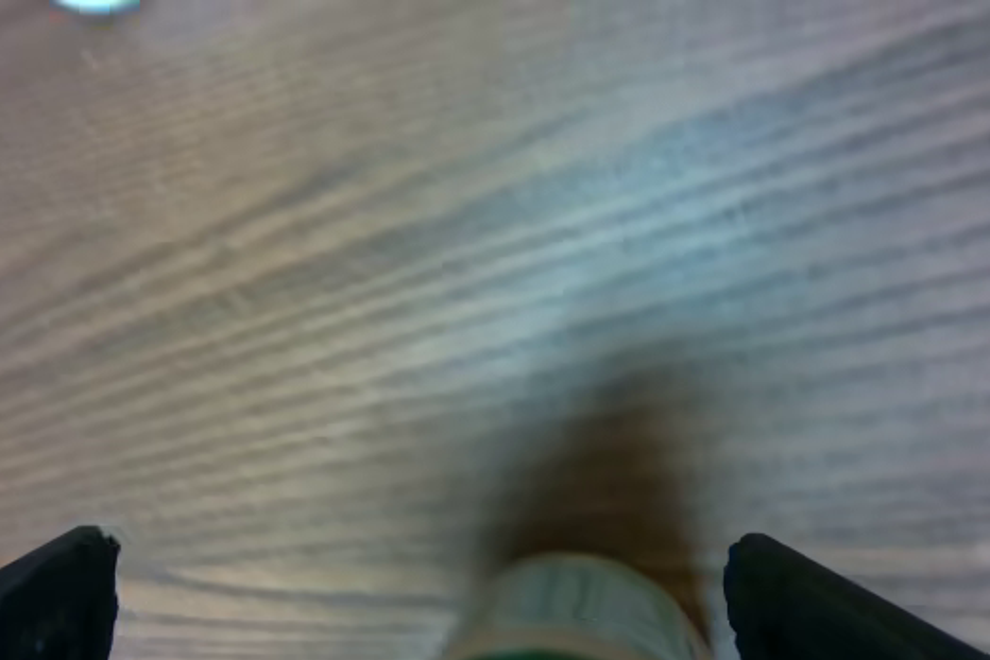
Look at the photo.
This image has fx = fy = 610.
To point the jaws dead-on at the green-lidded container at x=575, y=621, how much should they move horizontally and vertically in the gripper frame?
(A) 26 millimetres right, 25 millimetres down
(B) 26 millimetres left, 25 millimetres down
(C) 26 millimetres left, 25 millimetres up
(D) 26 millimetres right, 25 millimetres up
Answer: A
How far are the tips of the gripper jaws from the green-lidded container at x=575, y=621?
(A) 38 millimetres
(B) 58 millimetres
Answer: A
